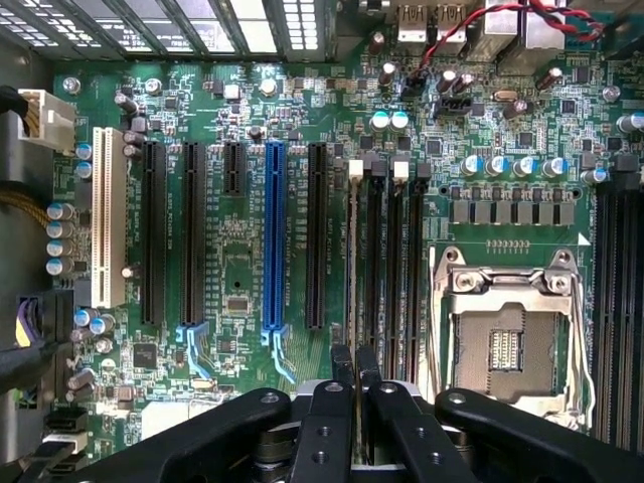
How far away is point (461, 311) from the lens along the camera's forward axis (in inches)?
7.47

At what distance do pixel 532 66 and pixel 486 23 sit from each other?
0.036 m

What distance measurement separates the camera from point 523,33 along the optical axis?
0.548ft

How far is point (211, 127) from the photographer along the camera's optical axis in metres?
0.198

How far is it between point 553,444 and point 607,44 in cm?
20.0

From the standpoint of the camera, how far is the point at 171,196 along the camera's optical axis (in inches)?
7.81

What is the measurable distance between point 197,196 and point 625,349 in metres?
0.224

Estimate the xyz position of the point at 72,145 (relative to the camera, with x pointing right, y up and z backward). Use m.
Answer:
(-0.124, 0.050, -0.196)

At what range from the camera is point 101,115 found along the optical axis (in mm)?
198

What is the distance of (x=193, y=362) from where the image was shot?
184mm

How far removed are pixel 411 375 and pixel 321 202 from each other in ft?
0.315

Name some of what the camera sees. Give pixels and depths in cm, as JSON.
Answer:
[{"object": "ram", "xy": [352, 264], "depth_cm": 19.4}, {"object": "processor socket", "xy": [509, 348], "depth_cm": 19.5}]

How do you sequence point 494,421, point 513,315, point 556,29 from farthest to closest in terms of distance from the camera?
point 513,315
point 556,29
point 494,421

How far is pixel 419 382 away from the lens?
0.643ft

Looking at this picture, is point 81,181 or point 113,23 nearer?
point 113,23

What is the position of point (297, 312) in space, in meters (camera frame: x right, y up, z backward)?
(-0.012, -0.033, -0.199)

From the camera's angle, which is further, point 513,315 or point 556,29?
point 513,315

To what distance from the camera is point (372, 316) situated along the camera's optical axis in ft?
0.640
